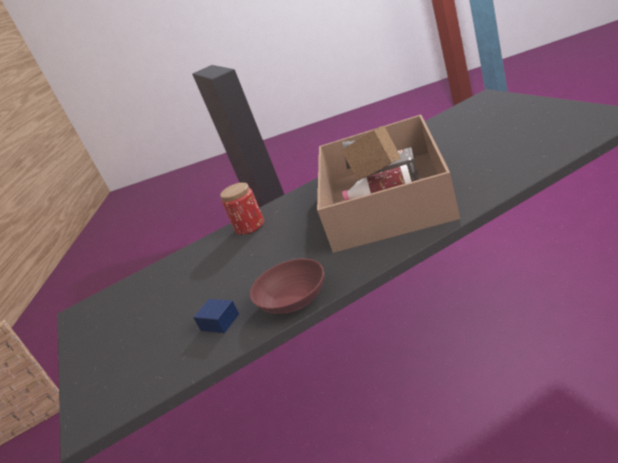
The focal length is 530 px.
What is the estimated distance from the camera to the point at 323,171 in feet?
4.775

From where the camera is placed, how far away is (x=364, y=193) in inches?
54.08

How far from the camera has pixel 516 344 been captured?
1885mm

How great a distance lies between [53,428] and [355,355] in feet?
4.513

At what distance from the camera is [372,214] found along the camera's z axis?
1217 millimetres

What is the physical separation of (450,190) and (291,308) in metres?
0.437

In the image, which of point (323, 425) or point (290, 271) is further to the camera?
point (323, 425)

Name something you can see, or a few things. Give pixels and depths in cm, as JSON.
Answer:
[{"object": "bottle", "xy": [378, 183], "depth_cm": 136.6}, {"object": "jar", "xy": [242, 208], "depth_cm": 145.8}, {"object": "box", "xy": [371, 152], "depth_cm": 131.2}, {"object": "block", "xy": [216, 315], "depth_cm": 112.8}]

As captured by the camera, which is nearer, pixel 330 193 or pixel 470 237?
pixel 330 193

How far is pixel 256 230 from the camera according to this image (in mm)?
1499

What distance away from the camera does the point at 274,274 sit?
120.9 cm

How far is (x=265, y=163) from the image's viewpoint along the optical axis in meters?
2.719

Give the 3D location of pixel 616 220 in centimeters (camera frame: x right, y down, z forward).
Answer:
(128.7, -4.8, 228.2)

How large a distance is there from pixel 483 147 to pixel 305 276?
653 mm

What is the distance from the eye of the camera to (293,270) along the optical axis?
1209 millimetres

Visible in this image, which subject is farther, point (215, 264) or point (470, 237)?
point (470, 237)

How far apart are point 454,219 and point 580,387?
84.3cm

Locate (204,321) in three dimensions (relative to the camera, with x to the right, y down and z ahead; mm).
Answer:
(-225, 195, 1143)
